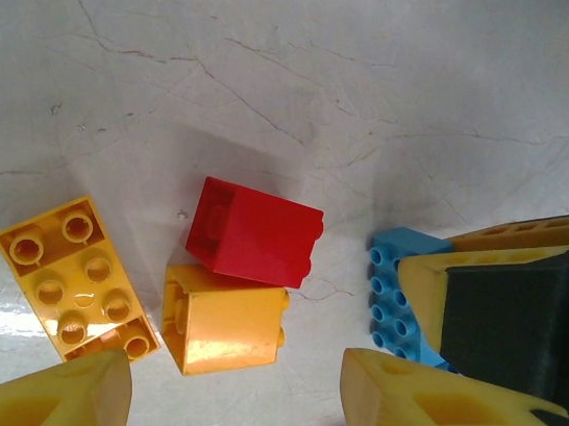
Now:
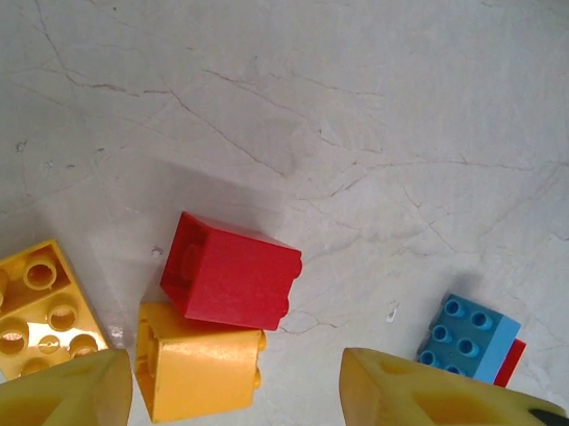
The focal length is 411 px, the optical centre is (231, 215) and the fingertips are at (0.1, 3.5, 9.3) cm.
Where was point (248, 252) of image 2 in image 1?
[272, 211]
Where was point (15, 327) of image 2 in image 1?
[53, 278]
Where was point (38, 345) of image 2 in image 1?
[74, 297]
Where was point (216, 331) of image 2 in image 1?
[242, 287]
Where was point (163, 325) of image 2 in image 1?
[191, 281]
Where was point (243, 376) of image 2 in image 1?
[267, 333]
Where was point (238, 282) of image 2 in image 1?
[263, 240]
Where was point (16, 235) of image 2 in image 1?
[51, 195]
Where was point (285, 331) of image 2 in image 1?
[304, 298]
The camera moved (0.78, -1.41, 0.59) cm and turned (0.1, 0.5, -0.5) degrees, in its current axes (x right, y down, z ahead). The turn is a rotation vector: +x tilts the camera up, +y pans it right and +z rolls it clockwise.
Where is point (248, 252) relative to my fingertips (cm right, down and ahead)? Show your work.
Same point in image 1: (272, 211)
Lens distortion: small
With the camera's turn undone = (272, 211) rotated by (-0.1, -0.5, 0.5) degrees = (268, 212)
Parallax in y = 212 - 252 = -40 px
Pixels from centre = 212 - 215 = -3 px
Depth = (focal length * move down - pixels from centre * move ahead) / parallax = (411 * (-1.41) - (-3) * 0.59) / (-40) = (-579.51 - (-1.77)) / (-40) = -577.74 / (-40) = 14.4 cm
Right of the camera = (x - centre x) * depth / focal length = (248 - 231) * 14.4 / 411 = 0.6 cm
Down from the camera = (y - centre y) * depth / focal length = (252 - 215) * 14.4 / 411 = 1.3 cm
From the fingertips = (right, down, depth) - fingertips = (0.6, 1.3, 14.4) - (0.1, 3.5, 9.3) = (0.5, -2.2, 5.1) cm
If I closed now, would that point be between the fingertips? no
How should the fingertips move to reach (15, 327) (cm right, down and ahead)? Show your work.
Same point in image 1: (53, 278)
Lens distortion: small
With the camera's turn undone = (53, 278) rotated by (-0.1, -0.5, 0.5) degrees = (48, 277)
Parallax in y = 277 - 327 = -50 px
Pixels from centre = 277 - 215 = 62 px
Depth = (focal length * move down - pixels from centre * move ahead) / parallax = (411 * (-1.41) - 62 * 0.59) / (-50) = (-579.51 - 36.58) / (-50) = -616.09 / (-50) = 12.3 cm
Right of the camera = (x - centre x) * depth / focal length = (15 - 231) * 12.3 / 411 = -6.5 cm
Down from the camera = (y - centre y) * depth / focal length = (327 - 215) * 12.3 / 411 = 3.4 cm
From the fingertips = (right, down, depth) - fingertips = (-6.5, 3.4, 12.3) - (0.1, 3.5, 9.3) = (-6.6, -0.1, 3.0) cm
If I closed now, would that point be between the fingertips? no
